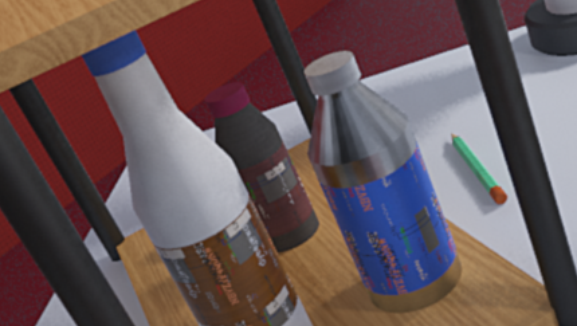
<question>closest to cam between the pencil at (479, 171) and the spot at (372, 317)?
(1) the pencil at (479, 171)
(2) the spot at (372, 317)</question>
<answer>2</answer>
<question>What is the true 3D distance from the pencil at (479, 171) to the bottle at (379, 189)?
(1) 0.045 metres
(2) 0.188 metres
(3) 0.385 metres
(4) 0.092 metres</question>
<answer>2</answer>
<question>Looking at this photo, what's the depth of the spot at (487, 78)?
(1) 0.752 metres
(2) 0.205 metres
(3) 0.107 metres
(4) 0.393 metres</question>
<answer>4</answer>
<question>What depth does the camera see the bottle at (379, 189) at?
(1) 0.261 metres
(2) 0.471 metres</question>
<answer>2</answer>
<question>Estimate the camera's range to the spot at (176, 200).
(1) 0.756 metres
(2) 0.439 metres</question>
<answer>2</answer>
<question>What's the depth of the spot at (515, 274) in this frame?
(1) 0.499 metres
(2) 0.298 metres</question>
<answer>1</answer>
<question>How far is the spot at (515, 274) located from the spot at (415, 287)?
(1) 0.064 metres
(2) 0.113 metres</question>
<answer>1</answer>
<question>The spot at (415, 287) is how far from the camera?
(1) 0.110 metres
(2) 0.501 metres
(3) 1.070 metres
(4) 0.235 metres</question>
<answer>2</answer>
